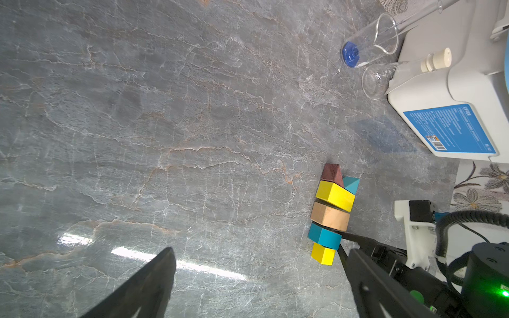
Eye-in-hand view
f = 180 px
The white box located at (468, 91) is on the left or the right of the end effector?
right
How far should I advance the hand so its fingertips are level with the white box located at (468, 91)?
0.240 m
